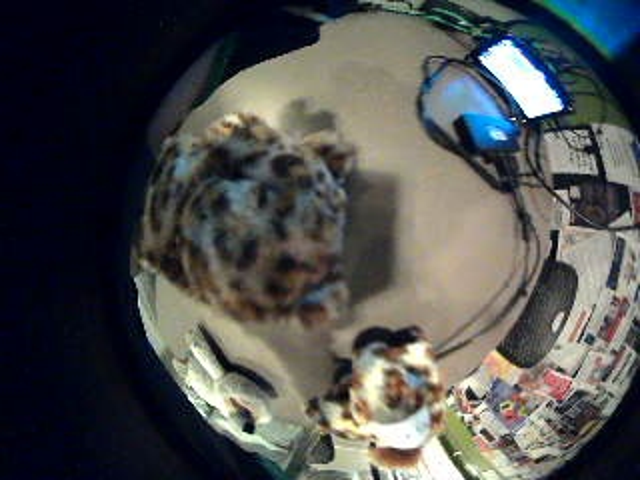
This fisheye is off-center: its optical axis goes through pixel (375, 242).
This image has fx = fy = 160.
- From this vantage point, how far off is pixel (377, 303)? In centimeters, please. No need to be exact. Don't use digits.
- thirteen centimetres
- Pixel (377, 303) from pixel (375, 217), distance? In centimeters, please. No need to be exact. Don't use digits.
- seven centimetres
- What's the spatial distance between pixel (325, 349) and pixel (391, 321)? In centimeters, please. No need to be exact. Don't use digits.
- six centimetres
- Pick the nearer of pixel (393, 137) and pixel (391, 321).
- pixel (393, 137)
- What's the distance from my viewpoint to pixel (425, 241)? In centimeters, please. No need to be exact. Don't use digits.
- thirteen centimetres
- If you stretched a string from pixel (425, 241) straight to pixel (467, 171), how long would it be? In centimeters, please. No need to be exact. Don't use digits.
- eight centimetres
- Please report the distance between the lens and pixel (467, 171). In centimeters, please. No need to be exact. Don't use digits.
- thirteen centimetres
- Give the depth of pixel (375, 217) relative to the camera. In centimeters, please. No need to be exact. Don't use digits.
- twelve centimetres
